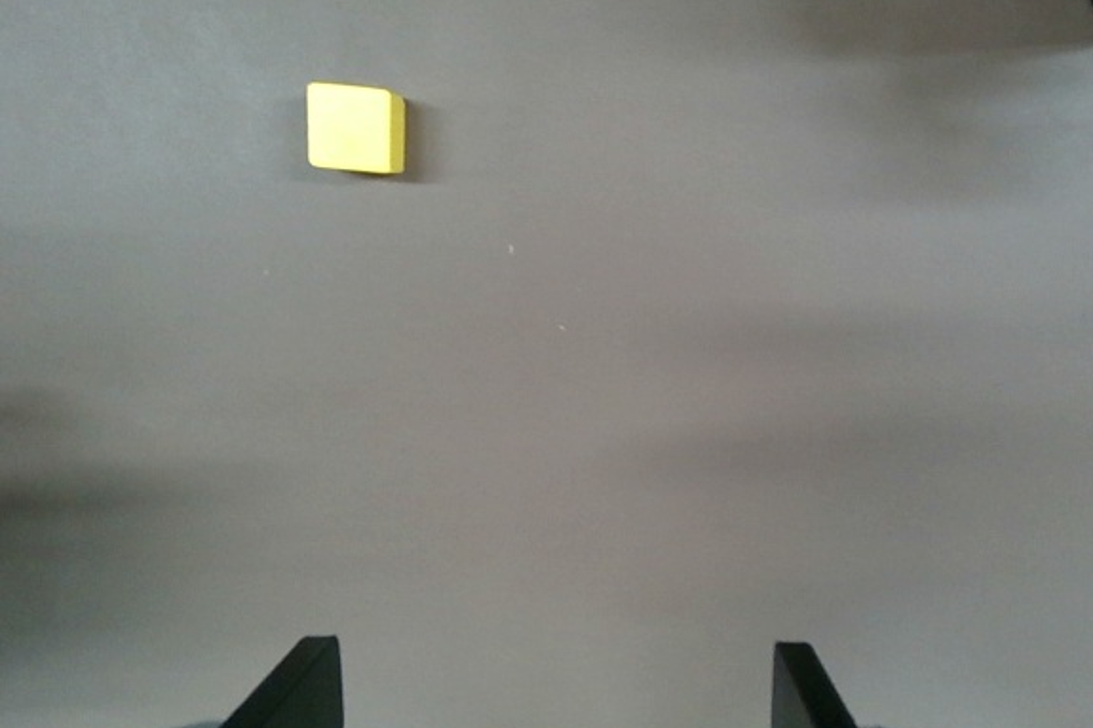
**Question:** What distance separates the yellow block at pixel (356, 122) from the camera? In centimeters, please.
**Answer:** The yellow block at pixel (356, 122) sits about 44.9 centimeters away.

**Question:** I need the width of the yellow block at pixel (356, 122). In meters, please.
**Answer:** Looks like 0.058 meters.

